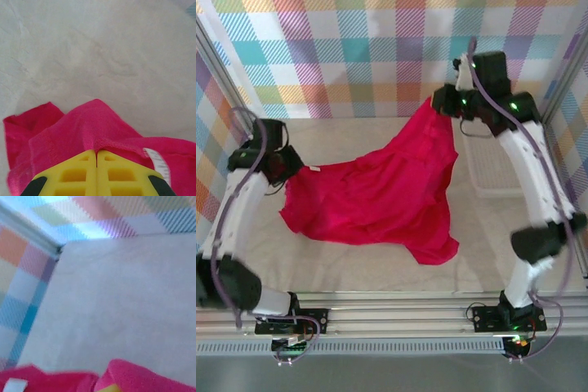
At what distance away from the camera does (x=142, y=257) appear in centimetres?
64.1

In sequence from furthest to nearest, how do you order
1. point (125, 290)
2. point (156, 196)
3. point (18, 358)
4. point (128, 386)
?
point (18, 358) → point (125, 290) → point (156, 196) → point (128, 386)

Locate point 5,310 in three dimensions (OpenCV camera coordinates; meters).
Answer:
(-0.265, 0.046, 0.827)

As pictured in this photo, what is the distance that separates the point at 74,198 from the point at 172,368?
0.427 m

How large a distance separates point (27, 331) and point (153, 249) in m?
0.488

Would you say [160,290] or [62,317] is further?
[62,317]

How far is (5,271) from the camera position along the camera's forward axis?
0.822m

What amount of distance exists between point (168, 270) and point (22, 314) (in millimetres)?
495

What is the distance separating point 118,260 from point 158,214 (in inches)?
6.48

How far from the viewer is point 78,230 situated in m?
0.769

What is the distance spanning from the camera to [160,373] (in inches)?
19.58

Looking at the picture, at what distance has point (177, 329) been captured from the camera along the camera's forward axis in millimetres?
511

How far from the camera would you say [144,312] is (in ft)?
1.887

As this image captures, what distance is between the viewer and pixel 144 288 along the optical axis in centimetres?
60.2

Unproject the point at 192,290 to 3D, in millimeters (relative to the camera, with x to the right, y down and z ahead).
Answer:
(189, -8, 521)

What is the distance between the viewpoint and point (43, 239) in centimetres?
87.8

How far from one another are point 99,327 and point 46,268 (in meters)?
0.369

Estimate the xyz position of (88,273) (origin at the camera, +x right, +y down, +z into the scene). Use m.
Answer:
(-0.023, -0.055, 0.741)

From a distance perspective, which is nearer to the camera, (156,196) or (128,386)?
(128,386)

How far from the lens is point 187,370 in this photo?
466mm

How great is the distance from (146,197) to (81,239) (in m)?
0.320

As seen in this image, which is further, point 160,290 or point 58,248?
point 58,248

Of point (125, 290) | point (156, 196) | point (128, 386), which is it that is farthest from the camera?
point (125, 290)
